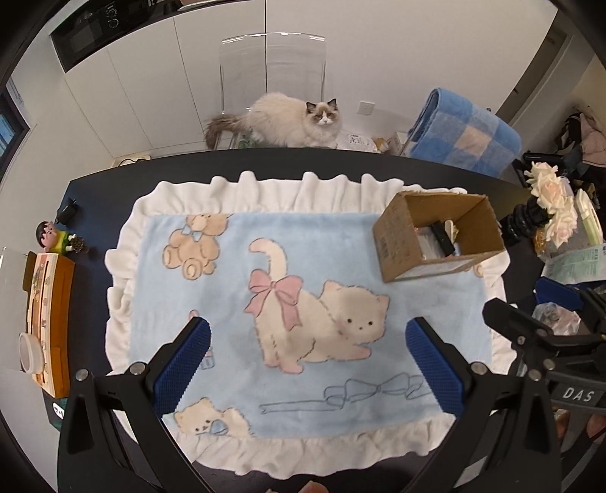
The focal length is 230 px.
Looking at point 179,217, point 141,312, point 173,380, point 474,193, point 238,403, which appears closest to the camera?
point 173,380

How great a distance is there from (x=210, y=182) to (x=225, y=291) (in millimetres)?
237

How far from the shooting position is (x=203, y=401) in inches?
11.46

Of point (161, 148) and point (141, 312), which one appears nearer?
point (141, 312)

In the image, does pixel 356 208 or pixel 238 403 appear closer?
pixel 238 403

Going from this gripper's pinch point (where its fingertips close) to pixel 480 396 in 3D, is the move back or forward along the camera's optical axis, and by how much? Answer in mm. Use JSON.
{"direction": "back", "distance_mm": 81}

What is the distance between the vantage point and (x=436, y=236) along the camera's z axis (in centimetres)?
38.5

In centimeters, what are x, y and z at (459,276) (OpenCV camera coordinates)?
(31.2, 5.3, 40.5)

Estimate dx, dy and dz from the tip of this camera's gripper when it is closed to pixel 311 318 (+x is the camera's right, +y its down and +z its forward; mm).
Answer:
(6, 74, 231)

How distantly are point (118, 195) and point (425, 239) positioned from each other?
0.709m

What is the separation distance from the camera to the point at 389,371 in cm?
33.7

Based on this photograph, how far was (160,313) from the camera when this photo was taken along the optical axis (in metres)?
0.333

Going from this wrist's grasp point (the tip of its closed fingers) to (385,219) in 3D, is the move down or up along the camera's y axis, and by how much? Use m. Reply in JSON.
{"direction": "up", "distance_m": 0.085}

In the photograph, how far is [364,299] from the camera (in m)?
0.378

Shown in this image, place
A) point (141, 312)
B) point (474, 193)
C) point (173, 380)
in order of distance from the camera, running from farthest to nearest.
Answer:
1. point (474, 193)
2. point (141, 312)
3. point (173, 380)

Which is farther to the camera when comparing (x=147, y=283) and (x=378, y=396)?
(x=147, y=283)

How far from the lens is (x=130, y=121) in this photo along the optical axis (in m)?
1.002

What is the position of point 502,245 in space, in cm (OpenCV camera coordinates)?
(32.9, -0.8, 29.3)

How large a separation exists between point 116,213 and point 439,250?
2.358 ft

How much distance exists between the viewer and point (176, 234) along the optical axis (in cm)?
38.1

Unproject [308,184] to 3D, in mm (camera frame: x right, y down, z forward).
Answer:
(1, -125, 427)

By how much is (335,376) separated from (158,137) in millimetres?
1681

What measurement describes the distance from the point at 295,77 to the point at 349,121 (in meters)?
0.440

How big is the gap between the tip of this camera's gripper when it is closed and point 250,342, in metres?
0.253

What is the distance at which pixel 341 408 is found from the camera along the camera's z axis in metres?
0.310

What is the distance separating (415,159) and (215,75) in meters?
1.066

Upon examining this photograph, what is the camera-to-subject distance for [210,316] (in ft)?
1.128
